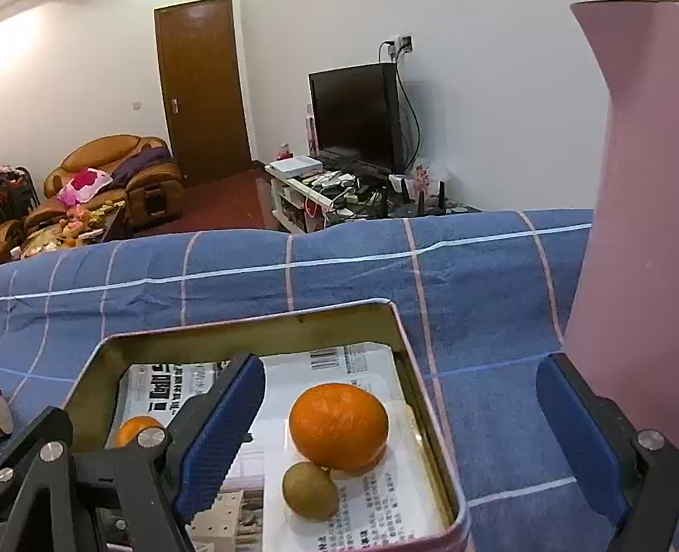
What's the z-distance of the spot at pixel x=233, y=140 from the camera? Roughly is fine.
The camera sees the spot at pixel x=233, y=140 at a depth of 419 centimetres.
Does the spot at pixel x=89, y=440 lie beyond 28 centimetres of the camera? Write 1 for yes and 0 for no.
0
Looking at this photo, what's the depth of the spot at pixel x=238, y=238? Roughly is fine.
Seen from the camera, the spot at pixel x=238, y=238 lies at a depth of 31 centimetres.
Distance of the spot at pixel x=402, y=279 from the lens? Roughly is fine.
The spot at pixel x=402, y=279 is at a depth of 26 centimetres.
